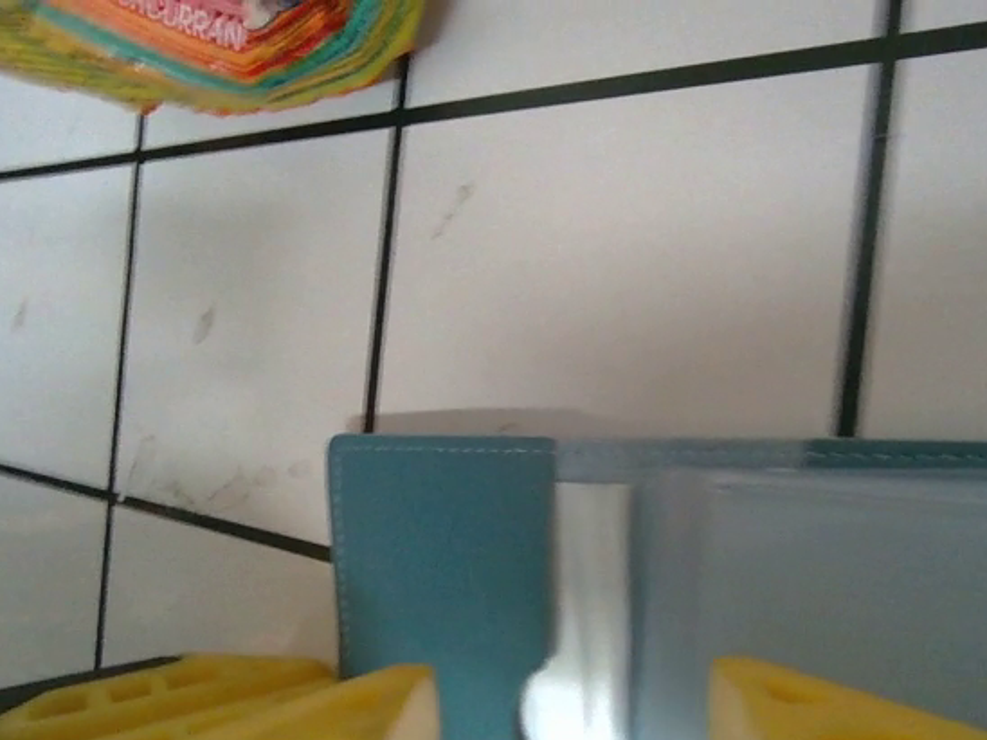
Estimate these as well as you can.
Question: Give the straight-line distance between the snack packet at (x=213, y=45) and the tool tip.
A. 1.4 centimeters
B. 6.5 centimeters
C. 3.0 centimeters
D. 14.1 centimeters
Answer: D

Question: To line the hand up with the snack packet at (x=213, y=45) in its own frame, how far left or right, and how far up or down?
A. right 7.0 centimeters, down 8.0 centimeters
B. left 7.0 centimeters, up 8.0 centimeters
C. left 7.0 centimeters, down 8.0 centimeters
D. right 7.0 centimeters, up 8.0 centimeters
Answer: B

